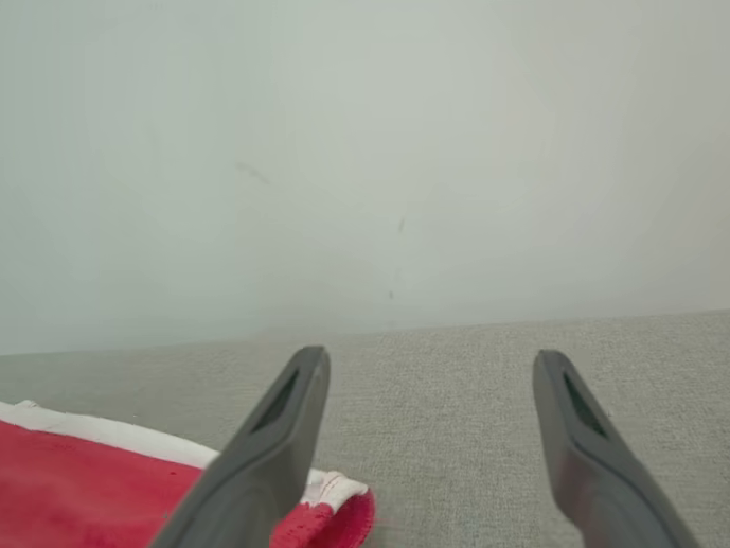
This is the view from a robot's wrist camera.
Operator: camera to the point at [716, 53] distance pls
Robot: 18.4 inches.
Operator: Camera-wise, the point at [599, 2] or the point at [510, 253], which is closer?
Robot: The point at [599, 2].
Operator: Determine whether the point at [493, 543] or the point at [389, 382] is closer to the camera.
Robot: The point at [493, 543].
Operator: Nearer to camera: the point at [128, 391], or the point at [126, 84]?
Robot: The point at [128, 391].
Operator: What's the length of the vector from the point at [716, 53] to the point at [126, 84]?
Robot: 24.1 inches.
